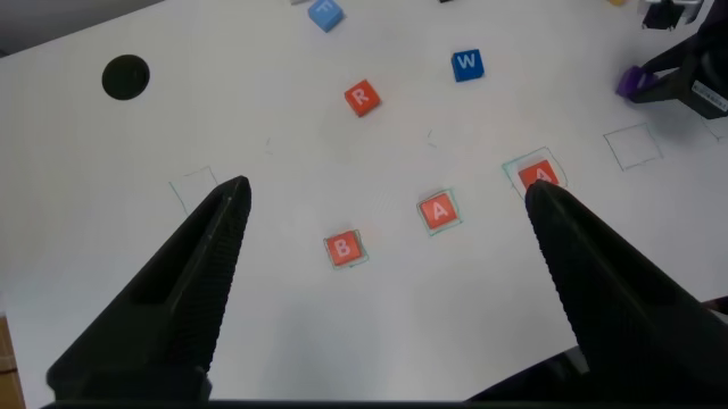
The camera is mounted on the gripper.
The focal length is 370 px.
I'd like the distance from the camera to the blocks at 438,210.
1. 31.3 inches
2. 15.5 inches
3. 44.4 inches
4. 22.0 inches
2
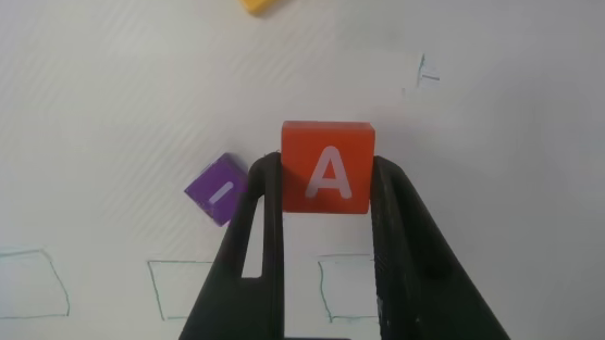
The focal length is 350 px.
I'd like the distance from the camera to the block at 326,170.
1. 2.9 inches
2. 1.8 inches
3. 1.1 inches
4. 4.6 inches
4
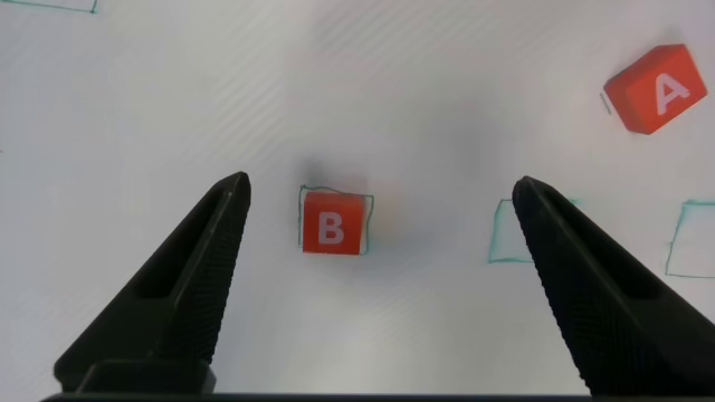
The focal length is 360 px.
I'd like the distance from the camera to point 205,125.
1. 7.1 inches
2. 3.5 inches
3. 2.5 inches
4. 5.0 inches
1
